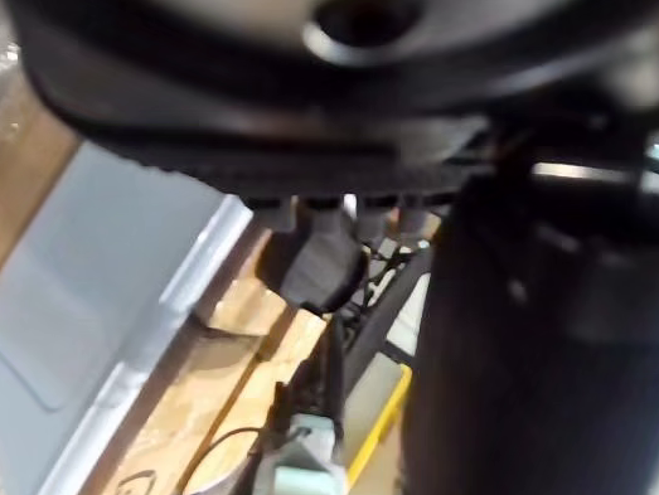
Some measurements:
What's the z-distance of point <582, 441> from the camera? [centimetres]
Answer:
Point <582, 441> sits about 5 centimetres away.
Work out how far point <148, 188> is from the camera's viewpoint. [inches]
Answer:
15 inches or so.
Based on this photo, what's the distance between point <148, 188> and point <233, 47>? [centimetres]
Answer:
38 centimetres or so.
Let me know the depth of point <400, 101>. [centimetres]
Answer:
It's roughly 5 centimetres from the lens.
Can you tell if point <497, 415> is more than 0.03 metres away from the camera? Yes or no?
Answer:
Yes.
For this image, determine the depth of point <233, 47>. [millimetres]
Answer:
Close to 47 millimetres.
